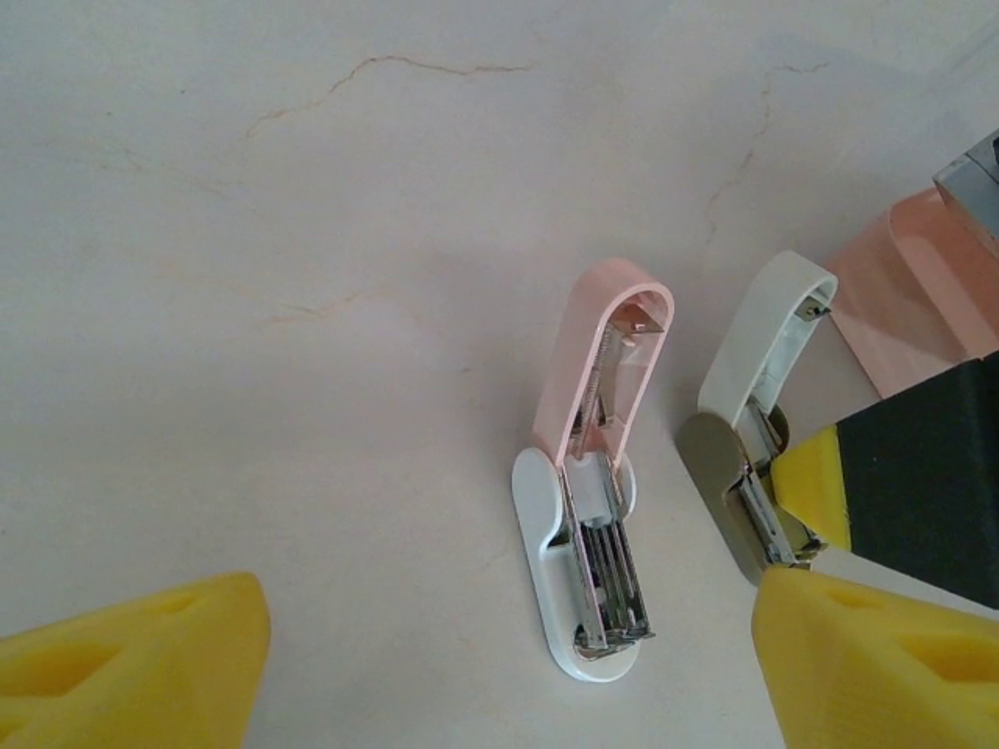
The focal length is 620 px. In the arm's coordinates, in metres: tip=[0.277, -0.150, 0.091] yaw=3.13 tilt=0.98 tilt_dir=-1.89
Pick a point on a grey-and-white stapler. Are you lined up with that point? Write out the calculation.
Grey-and-white stapler: pixel (753, 409)
Where the gripper would land if it went straight down: (388, 632)
Offset right in the image: about 0.111 m
Offset up in the image: about 0.069 m
Image right, in the arm's axes = (cos(yaw), sin(yaw)) = (cos(3.13), sin(3.13)) = (-1.000, 0.012)
Image up, in the arm's axes = (-sin(yaw), cos(yaw)) = (-0.012, -1.000)
Move = offset right * image right + offset up * image up = 0.111 * (-1.000, 0.012) + 0.069 * (-0.012, -1.000) = (-0.112, -0.068) m
Target = tip + move = (0.277, -0.150) + (-0.112, -0.068) = (0.165, -0.218) m
Length of the move = sqrt((-0.112)^2 + (-0.068)^2) = 0.131 m
Lined up (within 0.02 m)? 0.131 >= 0.02, so no
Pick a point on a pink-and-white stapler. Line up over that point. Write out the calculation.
Pink-and-white stapler: pixel (590, 500)
Where the gripper would land if it went straight down: (388, 632)
Offset right in the image: about 0.050 m
Offset up in the image: about 0.034 m
Image right, in the arm's axes = (cos(yaw), sin(yaw)) = (cos(3.13), sin(3.13)) = (-1.000, 0.012)
Image up, in the arm's axes = (-sin(yaw), cos(yaw)) = (-0.012, -1.000)
Move = offset right * image right + offset up * image up = 0.050 * (-1.000, 0.012) + 0.034 * (-0.012, -1.000) = (-0.050, -0.033) m
Target = tip + move = (0.277, -0.150) + (-0.050, -0.033) = (0.227, -0.183) m
Length of the move = sqrt((-0.050)^2 + (-0.033)^2) = 0.060 m
Lined up to begin with (within 0.02 m)? 0.060 >= 0.02, so no
